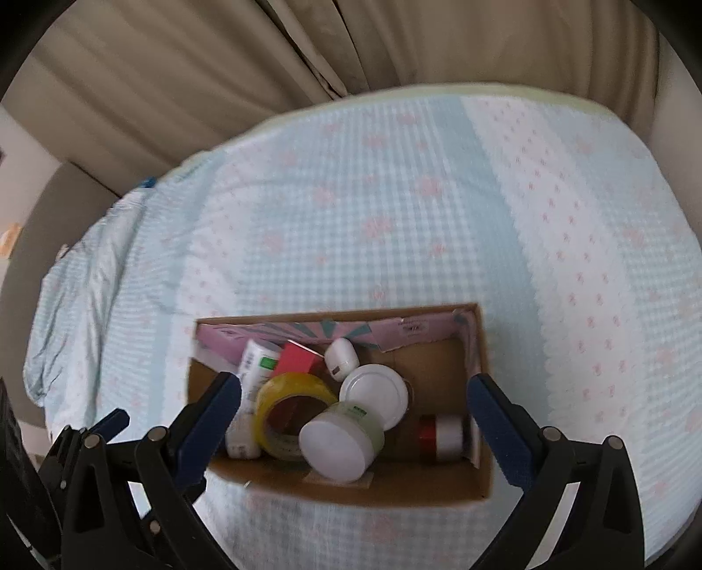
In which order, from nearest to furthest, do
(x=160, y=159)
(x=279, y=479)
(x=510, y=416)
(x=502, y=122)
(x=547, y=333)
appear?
1. (x=510, y=416)
2. (x=279, y=479)
3. (x=547, y=333)
4. (x=502, y=122)
5. (x=160, y=159)

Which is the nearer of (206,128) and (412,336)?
(412,336)

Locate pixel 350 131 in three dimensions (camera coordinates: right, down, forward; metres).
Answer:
(0.001, -0.329, 0.461)

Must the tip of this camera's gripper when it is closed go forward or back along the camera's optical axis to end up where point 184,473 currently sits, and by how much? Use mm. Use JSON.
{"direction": "back", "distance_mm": 74}

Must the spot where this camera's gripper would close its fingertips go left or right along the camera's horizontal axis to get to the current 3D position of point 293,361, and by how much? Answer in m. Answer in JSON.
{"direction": "left", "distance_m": 0.066}

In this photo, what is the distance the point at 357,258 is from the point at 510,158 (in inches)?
12.02

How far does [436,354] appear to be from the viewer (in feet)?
0.930

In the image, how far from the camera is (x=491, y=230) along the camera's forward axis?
31.1 cm

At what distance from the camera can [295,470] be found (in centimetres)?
22.8

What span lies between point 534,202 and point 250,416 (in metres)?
0.465

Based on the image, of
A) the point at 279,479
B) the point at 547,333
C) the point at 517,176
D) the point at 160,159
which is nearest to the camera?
the point at 279,479

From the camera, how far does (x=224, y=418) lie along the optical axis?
0.286ft

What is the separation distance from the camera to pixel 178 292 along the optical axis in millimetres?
454

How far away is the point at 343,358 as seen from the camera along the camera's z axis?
10.86 inches

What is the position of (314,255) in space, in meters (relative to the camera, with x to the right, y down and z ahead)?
(-0.051, -0.060, 0.382)

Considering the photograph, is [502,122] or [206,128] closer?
[502,122]

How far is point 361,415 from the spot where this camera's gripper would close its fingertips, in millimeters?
114

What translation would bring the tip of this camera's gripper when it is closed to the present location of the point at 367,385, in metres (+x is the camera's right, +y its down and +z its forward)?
(0.016, 0.047, 0.118)

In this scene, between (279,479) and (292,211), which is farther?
(292,211)

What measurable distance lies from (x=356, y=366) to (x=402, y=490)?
0.134 metres

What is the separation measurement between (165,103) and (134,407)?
837 mm

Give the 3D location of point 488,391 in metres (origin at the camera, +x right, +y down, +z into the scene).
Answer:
(0.052, 0.035, 0.088)

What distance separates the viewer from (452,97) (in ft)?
1.377

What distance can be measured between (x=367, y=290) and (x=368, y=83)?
2.074 feet

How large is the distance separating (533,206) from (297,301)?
14.27 inches

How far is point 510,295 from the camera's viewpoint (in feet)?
0.909

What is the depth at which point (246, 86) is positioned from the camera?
51.4cm
